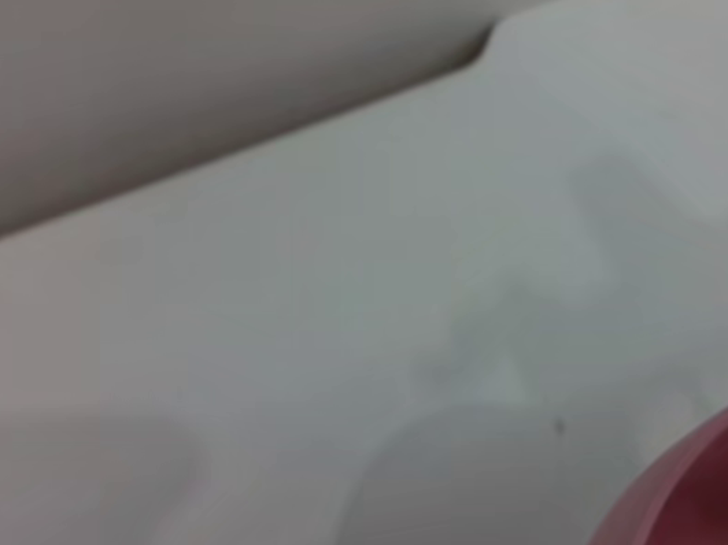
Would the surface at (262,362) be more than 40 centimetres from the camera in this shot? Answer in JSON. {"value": false}
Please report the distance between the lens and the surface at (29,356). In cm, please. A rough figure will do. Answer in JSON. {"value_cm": 30}
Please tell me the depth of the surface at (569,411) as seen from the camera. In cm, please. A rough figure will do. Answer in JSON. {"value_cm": 33}
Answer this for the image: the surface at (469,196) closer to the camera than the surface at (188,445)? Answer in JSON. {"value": false}
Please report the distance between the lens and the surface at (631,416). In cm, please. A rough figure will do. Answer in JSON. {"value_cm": 33}
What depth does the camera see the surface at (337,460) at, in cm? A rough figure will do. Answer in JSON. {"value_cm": 30}
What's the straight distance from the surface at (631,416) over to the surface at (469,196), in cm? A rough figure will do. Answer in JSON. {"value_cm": 12}
